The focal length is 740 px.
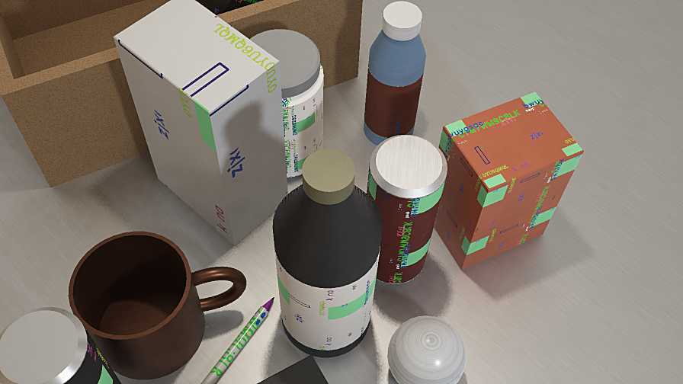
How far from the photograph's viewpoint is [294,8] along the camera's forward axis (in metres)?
0.611

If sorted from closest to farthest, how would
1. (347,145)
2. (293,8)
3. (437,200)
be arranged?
(437,200), (293,8), (347,145)

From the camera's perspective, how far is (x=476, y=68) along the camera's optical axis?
73.2cm

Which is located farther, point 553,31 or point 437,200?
point 553,31

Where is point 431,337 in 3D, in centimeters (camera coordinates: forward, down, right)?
(51.4, 10.1, 6.3)

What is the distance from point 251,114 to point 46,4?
333 millimetres

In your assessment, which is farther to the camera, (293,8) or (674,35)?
(674,35)

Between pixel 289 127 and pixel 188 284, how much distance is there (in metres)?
0.154

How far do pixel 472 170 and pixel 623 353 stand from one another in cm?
19.4

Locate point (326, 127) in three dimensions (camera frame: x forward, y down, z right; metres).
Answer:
(0.687, -0.060, -0.014)

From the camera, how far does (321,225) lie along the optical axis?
43.3cm

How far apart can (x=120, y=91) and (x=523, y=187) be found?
1.060 ft

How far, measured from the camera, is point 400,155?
0.504 m

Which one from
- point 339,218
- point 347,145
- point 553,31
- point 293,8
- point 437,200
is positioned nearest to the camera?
point 339,218

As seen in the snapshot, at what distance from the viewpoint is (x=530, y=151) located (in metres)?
0.528

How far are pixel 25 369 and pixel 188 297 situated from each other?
121mm

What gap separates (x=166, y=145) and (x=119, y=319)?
0.457ft

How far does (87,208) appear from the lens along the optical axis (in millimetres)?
631

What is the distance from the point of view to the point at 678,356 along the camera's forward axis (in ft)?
1.872

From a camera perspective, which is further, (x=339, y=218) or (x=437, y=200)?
(x=437, y=200)

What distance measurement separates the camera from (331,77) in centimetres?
70.4

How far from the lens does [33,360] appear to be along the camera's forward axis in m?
0.417

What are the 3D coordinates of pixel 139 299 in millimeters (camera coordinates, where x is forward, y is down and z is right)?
(581, 84, -158)
